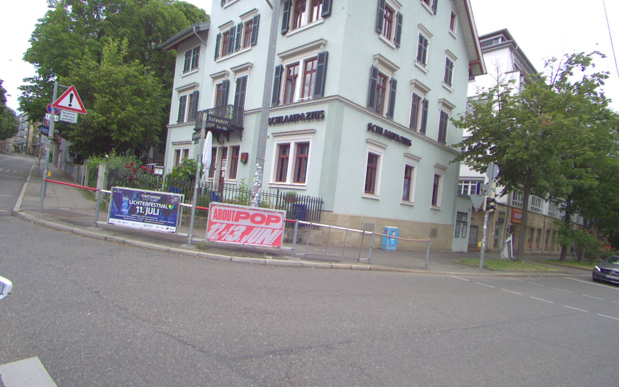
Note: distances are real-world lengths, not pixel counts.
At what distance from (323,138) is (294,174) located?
7.05ft

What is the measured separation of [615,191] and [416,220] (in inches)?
607

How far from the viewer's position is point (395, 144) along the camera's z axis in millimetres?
15328

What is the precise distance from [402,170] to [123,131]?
1965cm

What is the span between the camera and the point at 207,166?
1386cm

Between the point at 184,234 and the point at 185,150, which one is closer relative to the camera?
the point at 184,234

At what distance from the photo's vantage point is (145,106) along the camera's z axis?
2375 centimetres

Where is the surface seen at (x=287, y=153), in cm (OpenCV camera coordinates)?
(-106, -215, 1466)

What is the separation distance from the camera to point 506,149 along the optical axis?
1583 centimetres

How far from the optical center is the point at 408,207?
1645 centimetres

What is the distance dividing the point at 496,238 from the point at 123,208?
89.9 ft

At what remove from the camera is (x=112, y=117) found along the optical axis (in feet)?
73.5

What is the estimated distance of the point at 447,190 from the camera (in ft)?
63.2

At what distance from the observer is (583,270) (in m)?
21.0

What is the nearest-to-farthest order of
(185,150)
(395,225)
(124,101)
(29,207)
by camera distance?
(29,207)
(395,225)
(185,150)
(124,101)

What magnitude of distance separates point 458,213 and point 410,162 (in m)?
6.77

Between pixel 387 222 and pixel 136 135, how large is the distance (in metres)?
18.9

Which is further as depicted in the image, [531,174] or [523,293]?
[531,174]

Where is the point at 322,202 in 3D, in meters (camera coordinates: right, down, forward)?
(0.47, 0.02, 12.49)

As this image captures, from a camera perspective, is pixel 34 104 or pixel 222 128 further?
pixel 34 104

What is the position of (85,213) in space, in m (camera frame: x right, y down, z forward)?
(-7.42, 0.36, 10.49)

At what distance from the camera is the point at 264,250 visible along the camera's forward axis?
8854 mm

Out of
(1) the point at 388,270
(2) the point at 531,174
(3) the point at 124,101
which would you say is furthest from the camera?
(3) the point at 124,101
